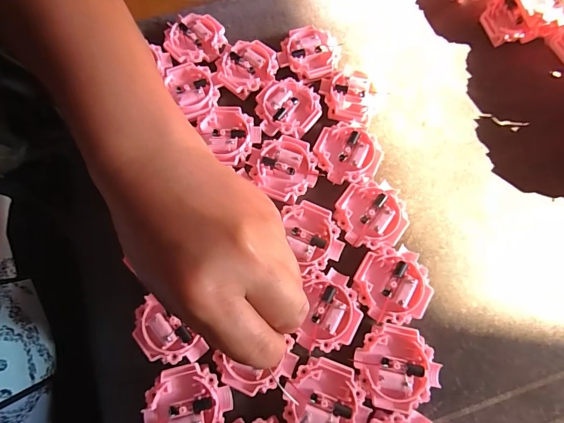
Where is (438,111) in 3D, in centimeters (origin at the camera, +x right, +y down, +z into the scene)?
(13.8, -8.8, 31.5)

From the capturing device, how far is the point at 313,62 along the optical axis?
321 mm

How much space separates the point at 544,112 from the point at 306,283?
0.850 ft

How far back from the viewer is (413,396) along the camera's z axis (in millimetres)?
232

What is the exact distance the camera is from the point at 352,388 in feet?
0.77

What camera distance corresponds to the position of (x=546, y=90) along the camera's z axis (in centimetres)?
32.1

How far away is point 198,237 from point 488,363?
22.5 centimetres

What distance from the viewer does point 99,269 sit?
0.38 metres

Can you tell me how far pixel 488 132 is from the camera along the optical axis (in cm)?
30.7

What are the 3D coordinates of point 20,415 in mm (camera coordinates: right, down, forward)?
(-177, 138, 246)

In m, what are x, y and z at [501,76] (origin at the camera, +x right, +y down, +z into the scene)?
(0.199, -0.122, 0.324)

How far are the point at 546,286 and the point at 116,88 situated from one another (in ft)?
1.05

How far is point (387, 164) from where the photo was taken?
29.8 cm

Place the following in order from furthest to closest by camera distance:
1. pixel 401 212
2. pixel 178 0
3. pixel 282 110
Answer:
pixel 178 0
pixel 282 110
pixel 401 212

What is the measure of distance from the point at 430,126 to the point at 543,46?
140mm

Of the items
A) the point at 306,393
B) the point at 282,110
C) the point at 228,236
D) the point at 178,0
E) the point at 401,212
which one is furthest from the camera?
the point at 178,0

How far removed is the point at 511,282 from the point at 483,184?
0.08 metres

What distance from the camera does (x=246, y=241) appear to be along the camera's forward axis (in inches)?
6.18

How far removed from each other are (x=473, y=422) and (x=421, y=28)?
33.3 centimetres

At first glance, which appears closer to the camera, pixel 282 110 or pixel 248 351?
pixel 248 351

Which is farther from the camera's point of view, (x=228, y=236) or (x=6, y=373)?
(x=6, y=373)

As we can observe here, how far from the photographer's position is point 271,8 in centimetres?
35.1
